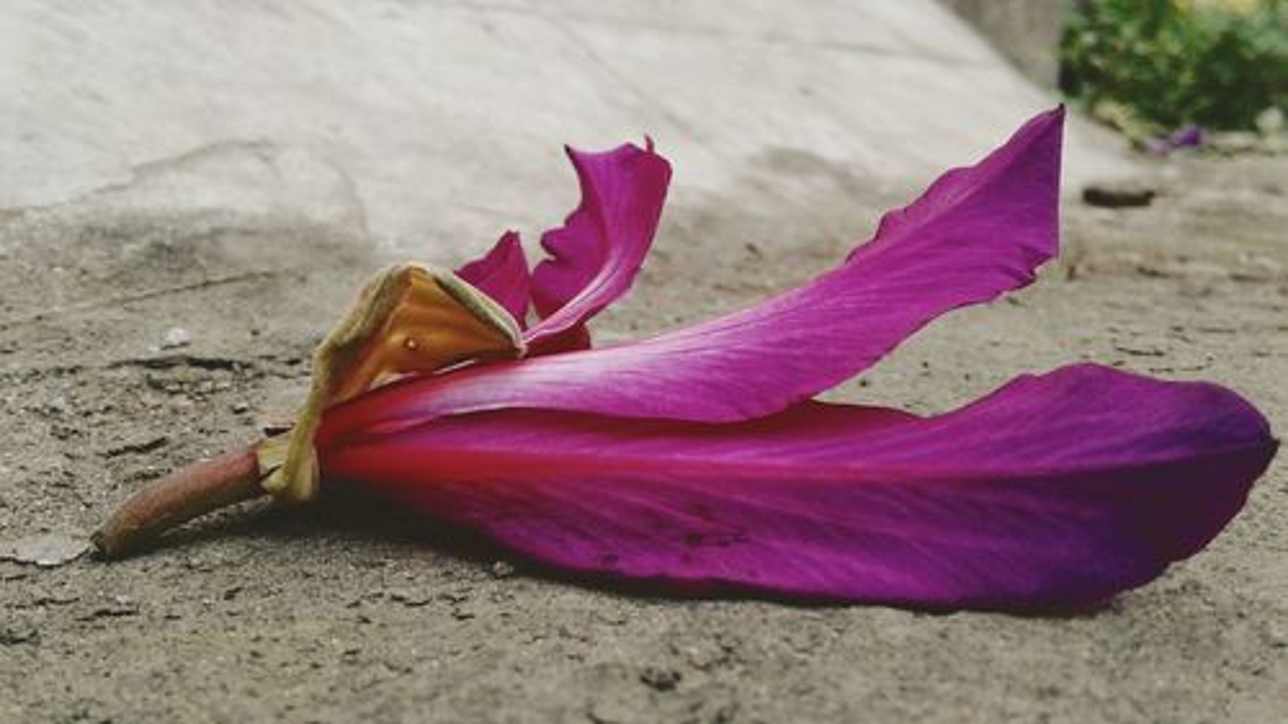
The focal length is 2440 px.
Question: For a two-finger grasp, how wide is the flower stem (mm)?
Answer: ~4 mm

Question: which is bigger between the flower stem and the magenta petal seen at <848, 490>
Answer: the magenta petal

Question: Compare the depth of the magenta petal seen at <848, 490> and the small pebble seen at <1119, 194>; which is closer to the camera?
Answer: the magenta petal

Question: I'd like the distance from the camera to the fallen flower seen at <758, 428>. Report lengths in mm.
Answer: ~174 mm

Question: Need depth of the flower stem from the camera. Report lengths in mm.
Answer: ~182 mm

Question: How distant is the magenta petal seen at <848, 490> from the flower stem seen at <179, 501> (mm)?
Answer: ~51 mm

